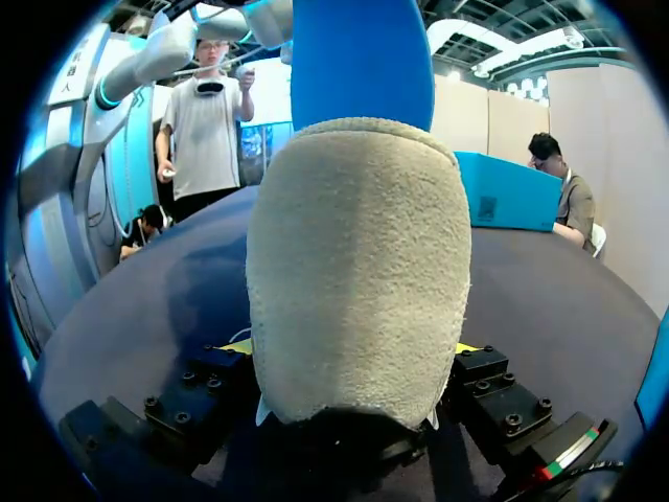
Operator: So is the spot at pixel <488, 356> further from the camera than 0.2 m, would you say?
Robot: no
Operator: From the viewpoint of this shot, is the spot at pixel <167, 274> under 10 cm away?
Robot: no
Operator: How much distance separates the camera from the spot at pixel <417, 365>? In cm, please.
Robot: Seen from the camera, the spot at pixel <417, 365> lies at a depth of 5.4 cm.
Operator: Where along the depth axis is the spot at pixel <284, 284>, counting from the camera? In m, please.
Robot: In this image, the depth of the spot at pixel <284, 284> is roughly 0.056 m.
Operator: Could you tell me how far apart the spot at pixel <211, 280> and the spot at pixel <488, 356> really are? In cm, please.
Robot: The distance from the spot at pixel <211, 280> to the spot at pixel <488, 356> is 24.7 cm.
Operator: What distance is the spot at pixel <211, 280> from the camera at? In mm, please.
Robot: The z-distance from the camera to the spot at pixel <211, 280> is 206 mm.
